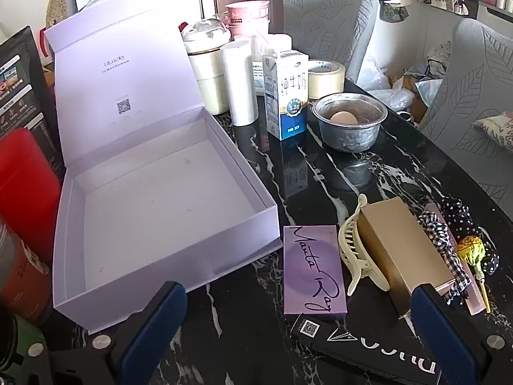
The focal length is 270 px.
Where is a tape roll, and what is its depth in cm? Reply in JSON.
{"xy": [326, 78], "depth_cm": 44.5}
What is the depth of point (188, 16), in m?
0.754
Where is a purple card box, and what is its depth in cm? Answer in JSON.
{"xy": [313, 271], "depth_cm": 22.4}
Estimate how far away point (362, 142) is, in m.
0.334
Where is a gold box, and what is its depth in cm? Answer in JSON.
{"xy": [403, 249], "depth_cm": 21.1}
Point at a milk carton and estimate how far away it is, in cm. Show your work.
Position in the image: (286, 101)
Endpoints: (264, 95), (308, 95)
Size in the image = 308 − 264 = 44 px
Real size ≈ 6.0 cm
Depth = focal length × real size ÷ size in the image = 270 × 6.0 ÷ 44 = 36.8 cm
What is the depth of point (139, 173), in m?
0.335
